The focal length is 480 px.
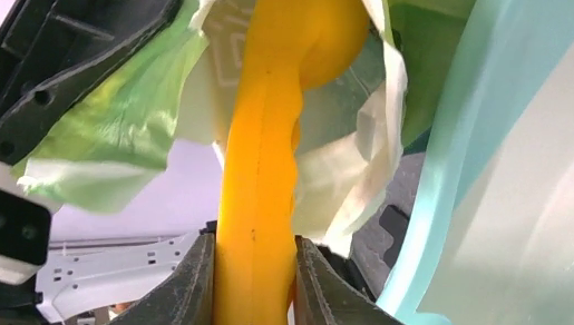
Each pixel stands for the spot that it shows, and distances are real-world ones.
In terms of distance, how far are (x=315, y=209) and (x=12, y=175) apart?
0.168 metres

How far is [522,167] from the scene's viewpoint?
0.733 feet

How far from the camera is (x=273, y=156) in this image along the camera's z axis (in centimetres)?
14.1

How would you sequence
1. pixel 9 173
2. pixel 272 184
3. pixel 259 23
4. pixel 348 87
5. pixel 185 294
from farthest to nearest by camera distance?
1. pixel 9 173
2. pixel 348 87
3. pixel 259 23
4. pixel 272 184
5. pixel 185 294

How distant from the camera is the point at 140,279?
51.6 centimetres

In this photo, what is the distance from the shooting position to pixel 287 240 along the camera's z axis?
12.8 centimetres

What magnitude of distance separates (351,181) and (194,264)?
0.077 m

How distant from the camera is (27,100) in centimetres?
21.8

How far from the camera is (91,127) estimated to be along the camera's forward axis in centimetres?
21.3

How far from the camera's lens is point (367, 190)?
170 mm

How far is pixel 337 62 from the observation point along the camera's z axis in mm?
178

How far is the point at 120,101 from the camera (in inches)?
7.95

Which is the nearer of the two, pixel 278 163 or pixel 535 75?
pixel 278 163

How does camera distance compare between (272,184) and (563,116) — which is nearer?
(272,184)

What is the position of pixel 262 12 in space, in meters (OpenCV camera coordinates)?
(-0.009, -0.053, 0.172)

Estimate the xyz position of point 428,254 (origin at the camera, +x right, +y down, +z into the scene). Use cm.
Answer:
(6.0, 4.0, 20.7)

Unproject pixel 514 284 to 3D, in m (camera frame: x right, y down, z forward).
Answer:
(0.137, 0.074, 0.292)

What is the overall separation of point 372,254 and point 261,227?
395 mm

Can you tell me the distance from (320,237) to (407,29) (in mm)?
86

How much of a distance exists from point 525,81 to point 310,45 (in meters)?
0.077

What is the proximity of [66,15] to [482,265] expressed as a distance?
258mm

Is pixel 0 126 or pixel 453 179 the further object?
pixel 0 126

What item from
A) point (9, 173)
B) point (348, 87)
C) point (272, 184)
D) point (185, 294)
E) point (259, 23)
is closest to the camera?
point (185, 294)
